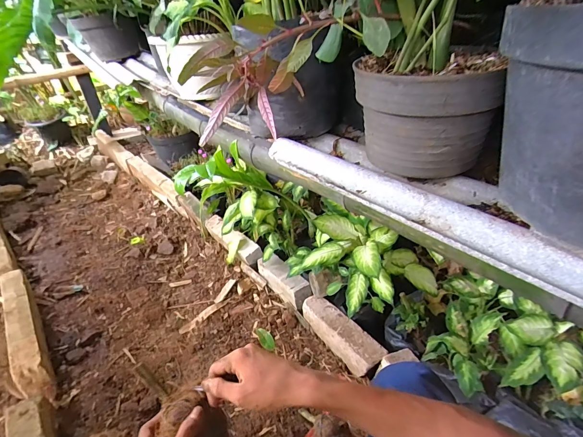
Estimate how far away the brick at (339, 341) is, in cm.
104.8
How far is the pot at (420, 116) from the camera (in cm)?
46.0
